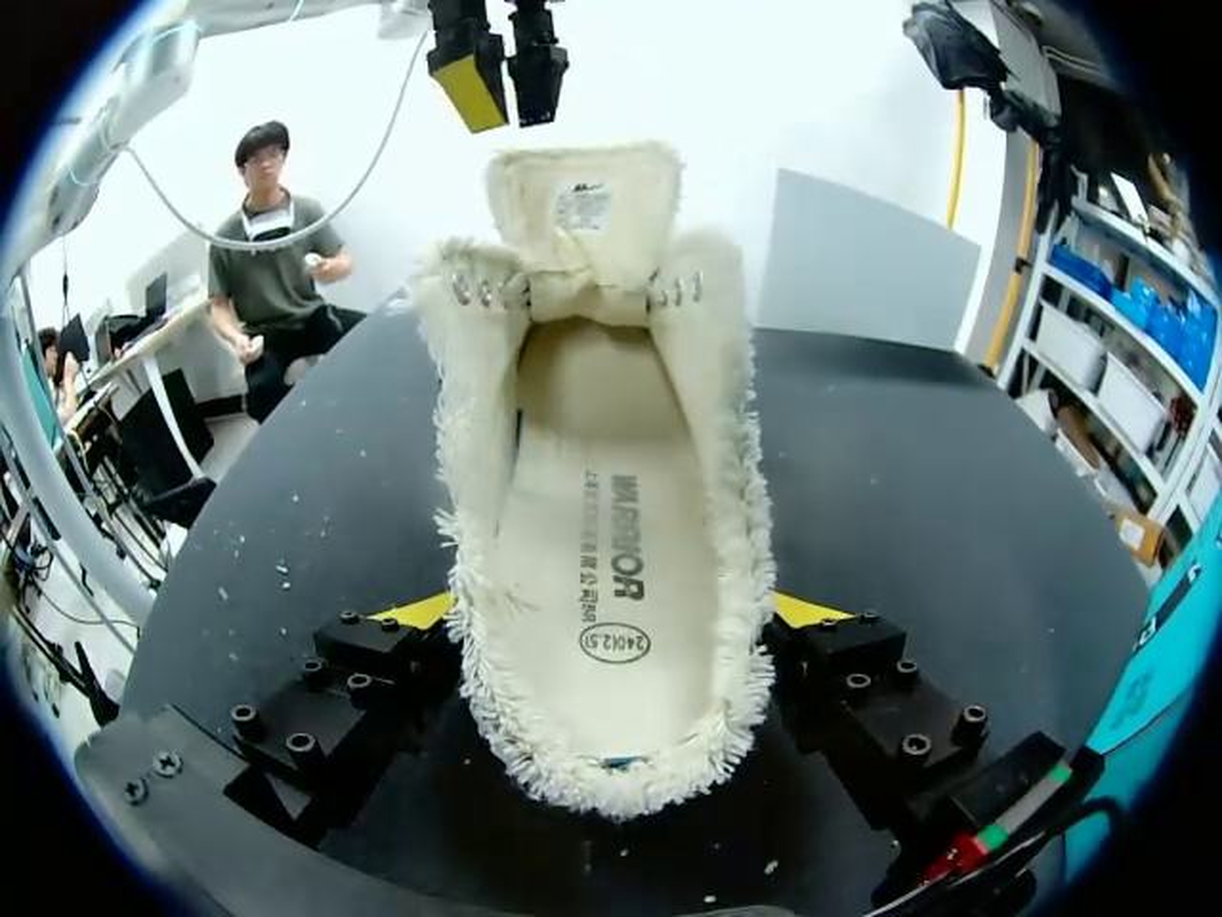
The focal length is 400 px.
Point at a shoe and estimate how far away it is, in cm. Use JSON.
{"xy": [587, 339], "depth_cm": 16.2}
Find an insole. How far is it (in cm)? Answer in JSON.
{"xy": [604, 564], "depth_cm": 10.9}
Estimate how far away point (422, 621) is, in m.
0.079
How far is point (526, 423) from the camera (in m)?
0.147
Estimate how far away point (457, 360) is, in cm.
9.6
